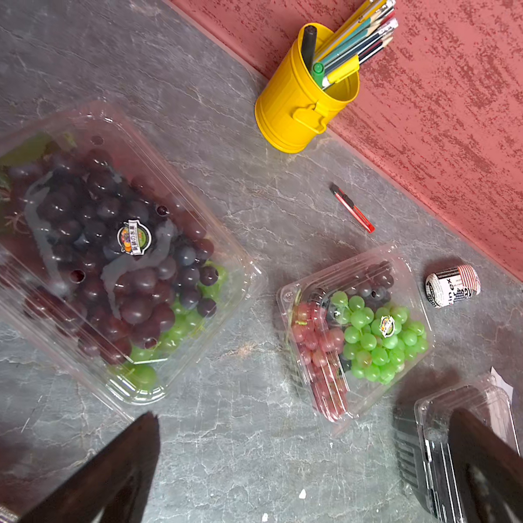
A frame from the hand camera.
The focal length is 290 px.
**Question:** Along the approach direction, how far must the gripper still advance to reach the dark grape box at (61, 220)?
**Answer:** Roughly 13.1 centimeters ahead of the tips.

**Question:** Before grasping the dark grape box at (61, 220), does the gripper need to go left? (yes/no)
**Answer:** Yes

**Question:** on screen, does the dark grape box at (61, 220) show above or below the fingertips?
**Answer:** In the photo, the dark grape box at (61, 220) is above the fingertips.

